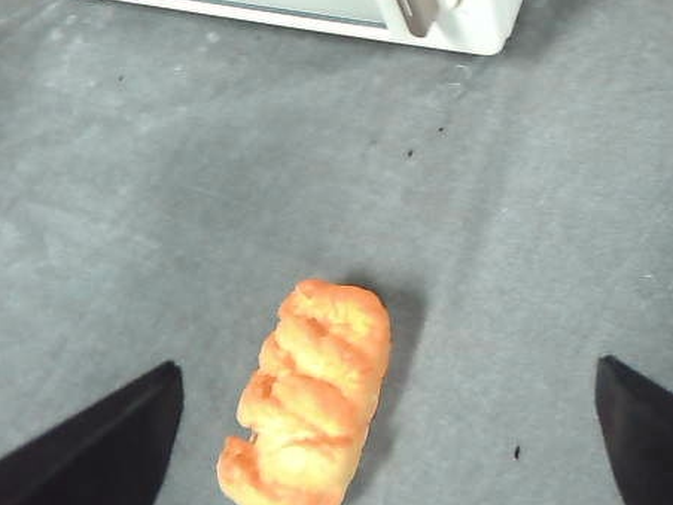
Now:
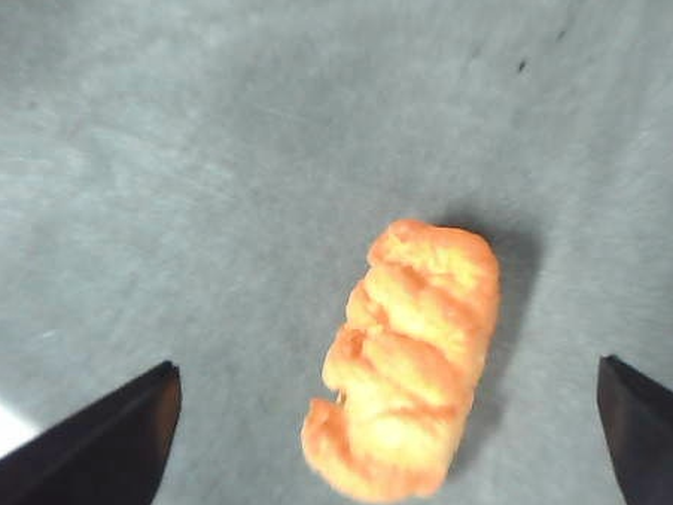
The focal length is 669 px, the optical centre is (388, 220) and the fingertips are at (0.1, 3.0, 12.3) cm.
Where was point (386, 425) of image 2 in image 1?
[291, 452]
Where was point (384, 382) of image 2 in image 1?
[290, 416]
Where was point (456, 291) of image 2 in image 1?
[351, 337]
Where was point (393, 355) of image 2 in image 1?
[298, 393]
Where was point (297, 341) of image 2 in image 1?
[215, 391]
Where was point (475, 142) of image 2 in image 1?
[372, 215]
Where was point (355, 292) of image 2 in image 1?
[266, 342]
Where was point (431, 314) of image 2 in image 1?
[331, 357]
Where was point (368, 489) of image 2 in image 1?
out of view
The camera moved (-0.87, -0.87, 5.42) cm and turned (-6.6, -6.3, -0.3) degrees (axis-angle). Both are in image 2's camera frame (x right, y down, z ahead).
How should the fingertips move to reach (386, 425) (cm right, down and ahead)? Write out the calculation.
Same point in image 1: (291, 452)
Lens distortion: small
With the camera's turn undone = (291, 452) rotated by (6.6, 6.3, 0.3) degrees = (366, 366)
Disparity in y = 366 - 425 = -59 px
Pixels from centre = 366 - 220 = 146 px
Depth = (focal length × move down - pixels from centre × move ahead) / disparity = (669 × (-0.87) - 146 × 5.42) / (-59) = (-582.03 - 791.32) / (-59) = -1373.35 / (-59) = 23.3 cm
Right of the camera = (x - centre x) × depth / focal length = (386 - 388) × 23.3 / 669 = -0.1 cm
Down from the camera = (y - centre y) × depth / focal length = (425 - 220) × 23.3 / 669 = 7.1 cm
Offset = (right, down, depth) - fingertips = (-0.1, 7.1, 23.3) - (0.1, 3.0, 12.3) = (-0.2, 4.1, 11.0) cm
Between the fingers? no
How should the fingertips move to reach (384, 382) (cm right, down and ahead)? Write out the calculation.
Same point in image 1: (290, 416)
Lens distortion: small
With the camera's turn undone = (290, 416) rotated by (6.6, 6.3, 0.3) degrees = (365, 333)
Disparity in y = 333 - 382 = -49 px
Pixels from centre = 333 - 220 = 113 px
Depth = (focal length × move down - pixels from centre × move ahead) / disparity = (669 × (-0.87) - 113 × 5.42) / (-49) = (-582.03 - 612.46) / (-49) = -1194.49 / (-49) = 24.4 cm
Right of the camera = (x - centre x) × depth / focal length = (384 - 388) × 24.4 / 669 = -0.1 cm
Down from the camera = (y - centre y) × depth / focal length = (382 - 220) × 24.4 / 669 = 5.9 cm
Offset = (right, down, depth) - fingertips = (-0.1, 5.9, 24.4) - (0.1, 3.0, 12.3) = (-0.2, 2.9, 12.1) cm
Between the fingers? no
